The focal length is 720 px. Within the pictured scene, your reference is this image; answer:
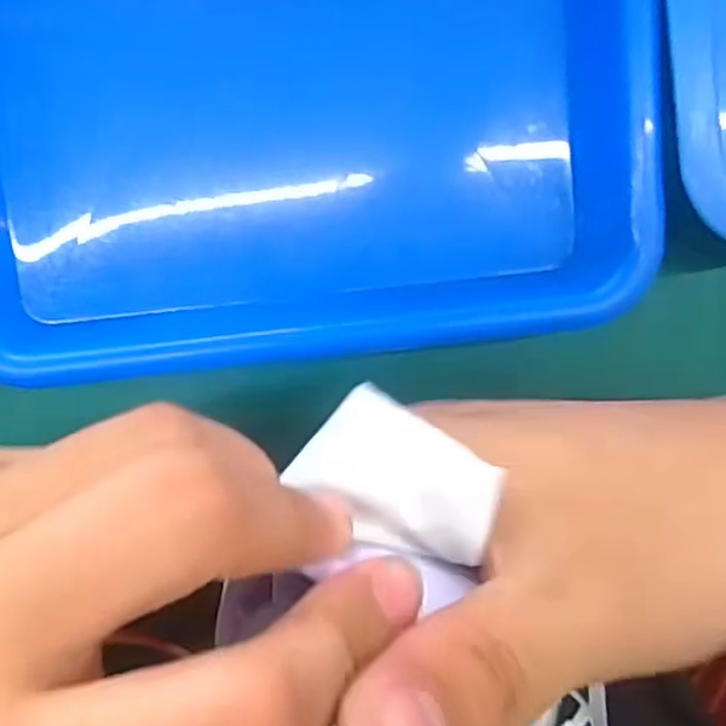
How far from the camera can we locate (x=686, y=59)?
0.829 feet

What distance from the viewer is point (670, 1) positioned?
0.250 meters

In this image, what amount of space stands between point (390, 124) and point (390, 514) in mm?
210

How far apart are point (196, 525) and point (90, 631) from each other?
22mm

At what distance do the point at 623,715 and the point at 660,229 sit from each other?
208 mm

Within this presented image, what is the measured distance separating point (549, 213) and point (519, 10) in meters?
0.078

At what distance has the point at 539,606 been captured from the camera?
13.0 cm

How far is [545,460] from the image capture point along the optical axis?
161 millimetres

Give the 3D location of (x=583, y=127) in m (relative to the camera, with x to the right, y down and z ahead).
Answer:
(0.076, -0.084, 0.275)

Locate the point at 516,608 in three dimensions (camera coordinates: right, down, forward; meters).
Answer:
(0.025, 0.043, 0.129)

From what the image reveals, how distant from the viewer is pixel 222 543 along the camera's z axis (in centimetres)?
10.6

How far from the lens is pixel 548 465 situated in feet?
0.525

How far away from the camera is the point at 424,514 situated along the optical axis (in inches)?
6.13

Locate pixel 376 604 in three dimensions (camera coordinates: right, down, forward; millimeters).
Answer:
(1, 42, 125)

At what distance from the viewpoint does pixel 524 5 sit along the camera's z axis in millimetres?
287

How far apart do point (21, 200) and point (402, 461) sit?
0.192 meters

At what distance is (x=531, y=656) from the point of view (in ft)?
0.406

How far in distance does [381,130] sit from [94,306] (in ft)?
0.478
